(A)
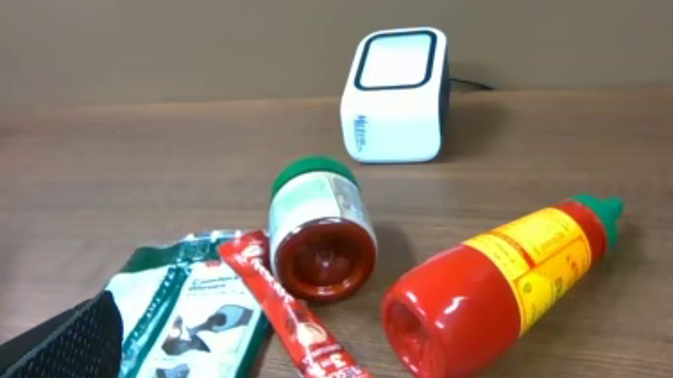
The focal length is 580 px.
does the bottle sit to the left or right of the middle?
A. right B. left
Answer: A
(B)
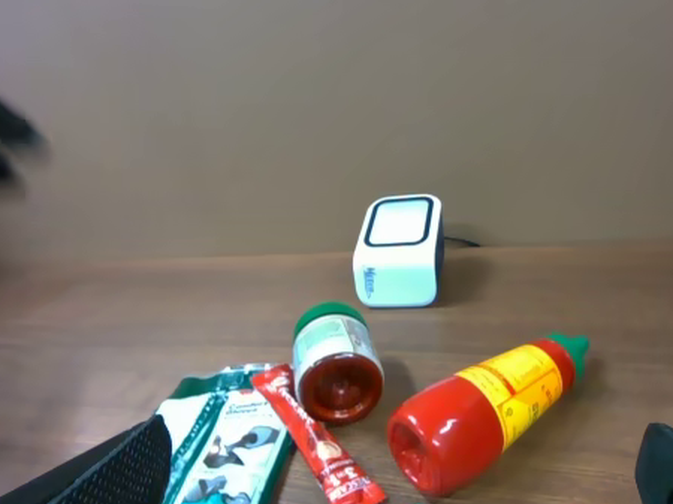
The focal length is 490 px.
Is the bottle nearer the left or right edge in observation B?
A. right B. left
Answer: A
